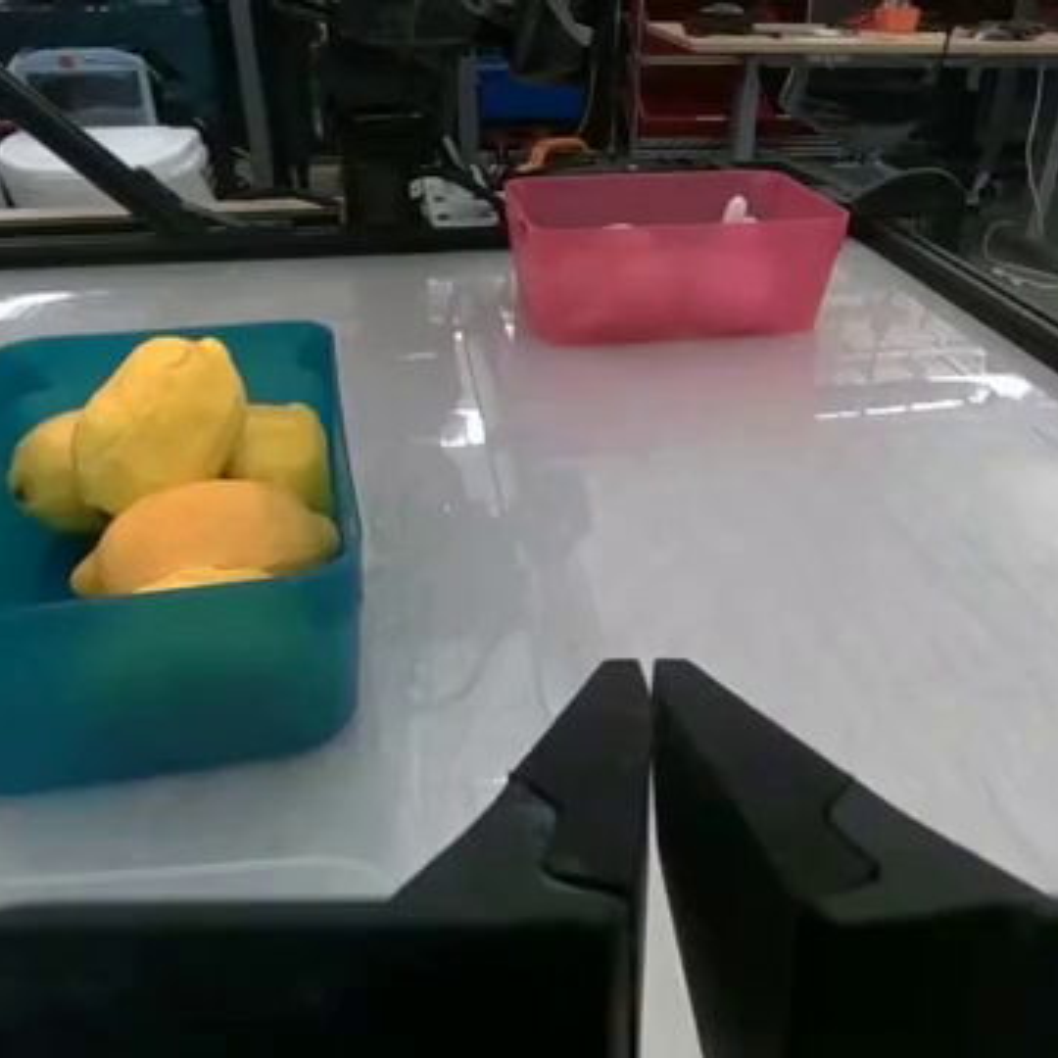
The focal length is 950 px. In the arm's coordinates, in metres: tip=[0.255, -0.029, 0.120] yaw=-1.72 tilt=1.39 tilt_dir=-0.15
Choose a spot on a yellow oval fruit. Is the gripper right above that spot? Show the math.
Yellow oval fruit: pixel (277, 456)
Where the gripper would land: below the image
Error right in the image ≈ -0.113 m
Error up in the image ≈ 0.222 m
Image right, in the arm's axes = (cos(yaw), sin(yaw)) = (cos(-1.72), sin(-1.72)) = (-0.149, -0.989)
Image up, in the arm's axes = (-sin(yaw), cos(yaw)) = (0.989, -0.149)
Move = error right * image right + error up * image up = -0.113 * (-0.149, -0.989) + 0.222 * (0.989, -0.149) = (0.236, 0.079) m
New position = tip + move = (0.255, -0.029) + (0.236, 0.079) = (0.491, 0.050) m
Distance to move = sqrt(0.236^2 + 0.079^2) = 0.249 m
Lined up (within 0.02 m)? 0.249 >= 0.02, so no
